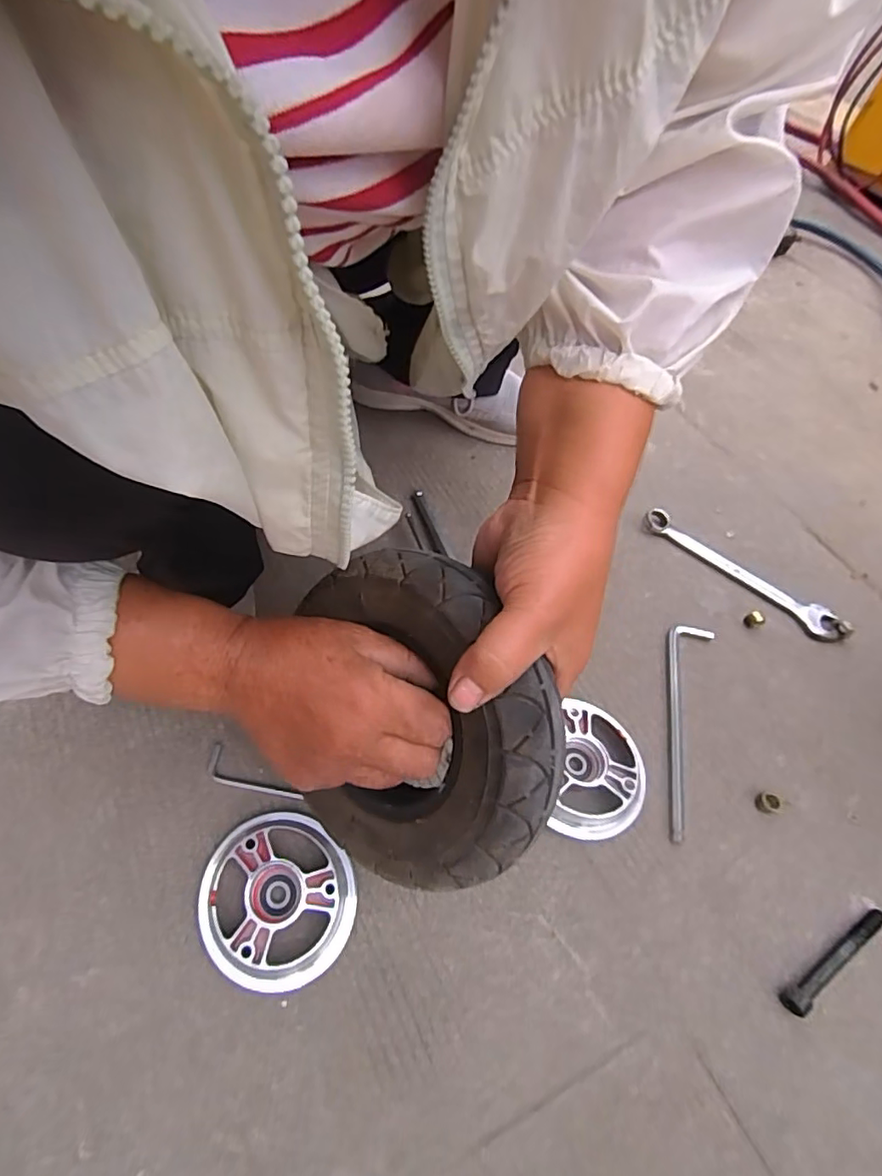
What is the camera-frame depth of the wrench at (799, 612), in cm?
54.7
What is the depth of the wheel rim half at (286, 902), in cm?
37.8
